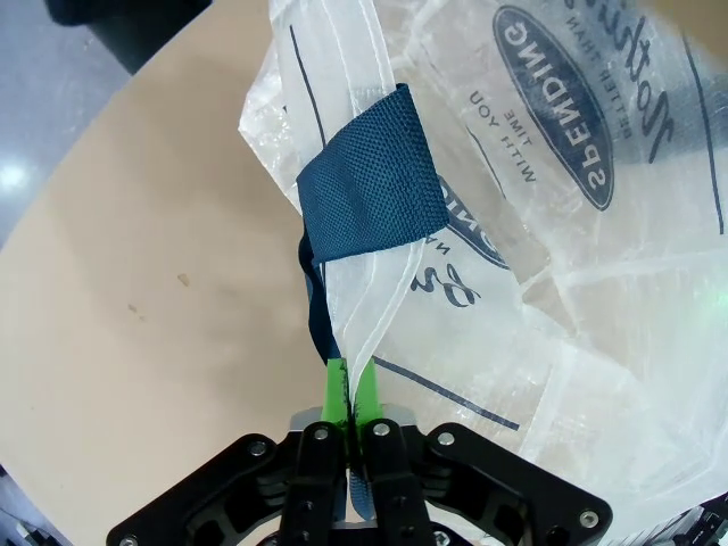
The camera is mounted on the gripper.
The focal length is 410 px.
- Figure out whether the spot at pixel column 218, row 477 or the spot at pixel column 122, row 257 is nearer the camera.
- the spot at pixel column 218, row 477
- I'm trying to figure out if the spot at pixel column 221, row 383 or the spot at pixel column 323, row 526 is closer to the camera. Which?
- the spot at pixel column 323, row 526
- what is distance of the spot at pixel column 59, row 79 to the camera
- 117.9 cm
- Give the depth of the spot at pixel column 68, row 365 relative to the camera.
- 32.7 cm
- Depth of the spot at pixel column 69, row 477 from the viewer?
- 32.7 cm
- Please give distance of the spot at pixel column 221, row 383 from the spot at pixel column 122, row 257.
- 14.6 cm
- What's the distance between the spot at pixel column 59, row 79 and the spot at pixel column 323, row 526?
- 184.1 cm
